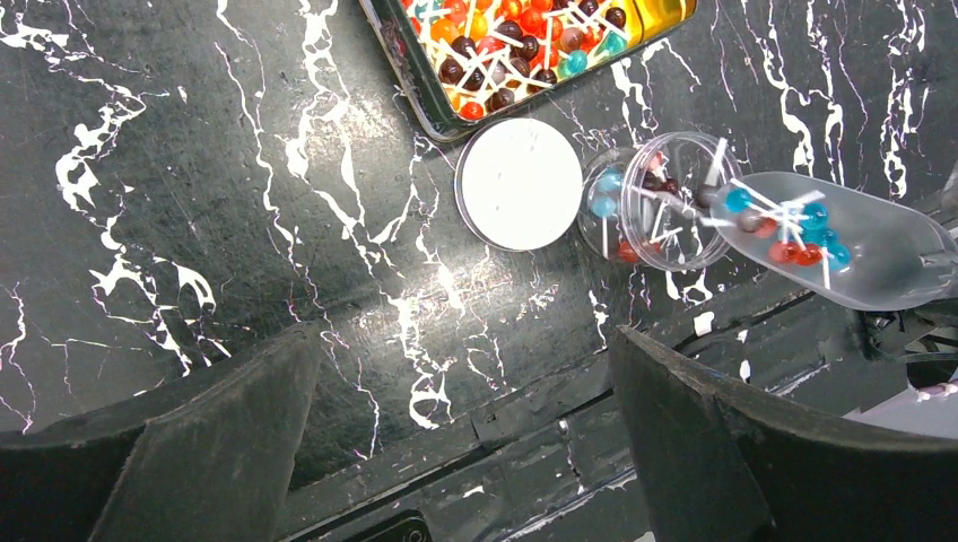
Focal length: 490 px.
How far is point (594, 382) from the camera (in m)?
0.359
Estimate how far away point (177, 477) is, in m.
0.078
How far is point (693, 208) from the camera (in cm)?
28.9
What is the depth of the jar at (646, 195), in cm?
29.6
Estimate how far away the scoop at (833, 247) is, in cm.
27.2
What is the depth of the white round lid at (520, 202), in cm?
30.3
